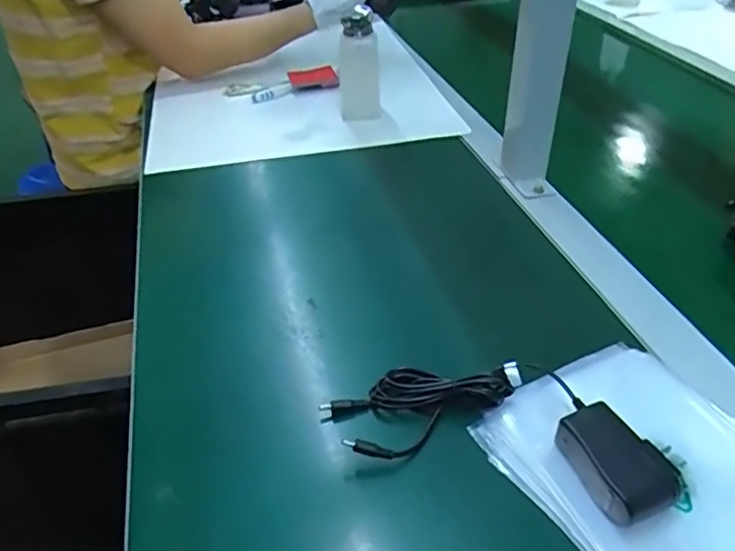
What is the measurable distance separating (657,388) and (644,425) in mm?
39

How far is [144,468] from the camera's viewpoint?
1.702ft

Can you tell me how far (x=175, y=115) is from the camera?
2.822 ft

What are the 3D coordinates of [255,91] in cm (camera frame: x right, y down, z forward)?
(-16.9, -27.7, 91.9)

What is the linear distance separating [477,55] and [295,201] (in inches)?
45.69

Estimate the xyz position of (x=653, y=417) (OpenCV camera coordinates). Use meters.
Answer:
(0.199, 0.099, 0.425)

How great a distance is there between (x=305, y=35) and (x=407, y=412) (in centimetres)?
74.3

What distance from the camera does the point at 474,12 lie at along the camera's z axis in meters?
1.623

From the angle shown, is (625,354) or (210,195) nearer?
(625,354)

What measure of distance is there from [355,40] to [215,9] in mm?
565

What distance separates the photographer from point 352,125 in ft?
2.815

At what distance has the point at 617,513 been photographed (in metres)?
0.364

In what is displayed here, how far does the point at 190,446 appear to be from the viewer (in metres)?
0.547

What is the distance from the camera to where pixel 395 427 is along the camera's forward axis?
0.462 m

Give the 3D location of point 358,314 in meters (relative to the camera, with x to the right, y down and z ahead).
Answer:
(-0.013, 0.057, 0.907)

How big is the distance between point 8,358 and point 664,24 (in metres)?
1.359

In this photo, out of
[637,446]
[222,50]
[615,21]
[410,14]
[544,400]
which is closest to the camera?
[637,446]

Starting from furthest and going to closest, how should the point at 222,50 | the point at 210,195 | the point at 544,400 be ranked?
the point at 222,50 > the point at 210,195 > the point at 544,400

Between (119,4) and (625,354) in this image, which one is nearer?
(625,354)

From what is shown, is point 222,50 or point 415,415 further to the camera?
point 222,50

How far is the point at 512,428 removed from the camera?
17.23 inches

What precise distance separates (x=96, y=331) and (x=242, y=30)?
0.552 meters

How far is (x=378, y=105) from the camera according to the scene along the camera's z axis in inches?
33.92
